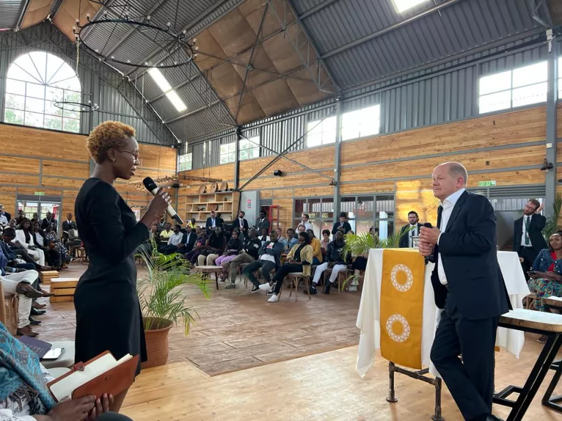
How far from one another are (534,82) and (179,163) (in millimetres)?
13907

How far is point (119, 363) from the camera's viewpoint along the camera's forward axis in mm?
1198

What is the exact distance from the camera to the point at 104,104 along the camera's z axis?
52.1 ft

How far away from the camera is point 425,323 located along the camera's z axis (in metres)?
2.66

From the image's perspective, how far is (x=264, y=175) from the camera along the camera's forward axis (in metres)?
13.4

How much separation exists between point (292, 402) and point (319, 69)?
971cm

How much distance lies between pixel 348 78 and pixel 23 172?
11253 mm

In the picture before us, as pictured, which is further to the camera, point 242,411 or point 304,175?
point 304,175

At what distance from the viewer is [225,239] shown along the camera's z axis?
9.59 meters

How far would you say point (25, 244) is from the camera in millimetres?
7902

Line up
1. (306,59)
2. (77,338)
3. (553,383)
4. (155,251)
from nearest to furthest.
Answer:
(77,338) → (553,383) → (155,251) → (306,59)

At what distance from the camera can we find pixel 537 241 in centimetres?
627

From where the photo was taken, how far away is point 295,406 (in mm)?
2535

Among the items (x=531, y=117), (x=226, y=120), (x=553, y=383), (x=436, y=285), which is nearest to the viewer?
(x=436, y=285)

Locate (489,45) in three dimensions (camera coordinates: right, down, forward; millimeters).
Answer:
(4031, -3201, 7977)

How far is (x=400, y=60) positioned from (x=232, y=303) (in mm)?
6803

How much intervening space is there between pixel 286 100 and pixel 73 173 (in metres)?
8.32

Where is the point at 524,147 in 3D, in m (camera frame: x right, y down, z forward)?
(4.42, -1.14, 7.47)

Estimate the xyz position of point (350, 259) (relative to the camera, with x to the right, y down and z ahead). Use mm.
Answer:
(1310, 916, 7750)

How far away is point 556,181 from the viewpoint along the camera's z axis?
23.0ft

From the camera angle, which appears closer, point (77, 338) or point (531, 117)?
point (77, 338)

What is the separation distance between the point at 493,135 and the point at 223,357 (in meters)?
6.88

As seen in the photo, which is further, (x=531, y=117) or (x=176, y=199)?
(x=176, y=199)
